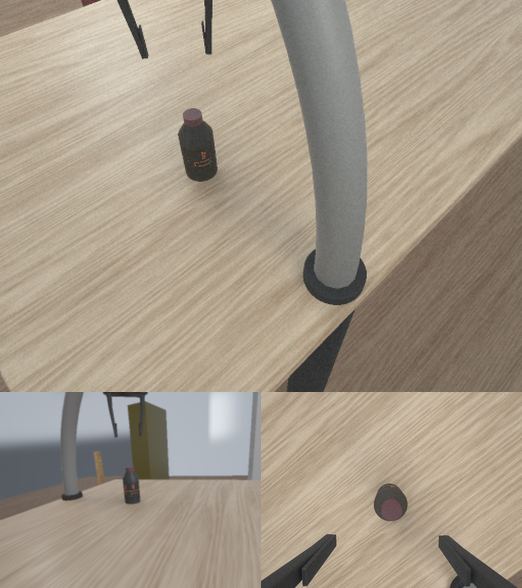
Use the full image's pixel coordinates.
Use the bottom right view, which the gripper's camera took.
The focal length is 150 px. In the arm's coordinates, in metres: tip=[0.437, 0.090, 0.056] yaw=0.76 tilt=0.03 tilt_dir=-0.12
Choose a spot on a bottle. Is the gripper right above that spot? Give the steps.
Bottle: pixel (391, 504)
Going straight down, the gripper lands at: (386, 508)
Offset right in the picture ~ 0.006 m
Offset up in the picture ~ 0.005 m
Picture right, in the arm's axes = (cos(yaw), sin(yaw)) = (cos(0.76), sin(0.76)) = (0.725, 0.689)
Picture up, in the arm's axes = (-sin(yaw), cos(yaw)) = (-0.689, 0.725)
Move = offset right * picture right + offset up * picture up = 0.006 * (0.725, 0.689) + 0.005 * (-0.689, 0.725) = (0.001, 0.008) m
Target = tip + move = (0.437, 0.090) + (0.001, 0.008) = (0.438, 0.098) m
Length of the move = sqrt(0.001**2 + 0.008**2) = 0.008 m
Lined up (within 0.02 m)? 0.008 < 0.02, so yes
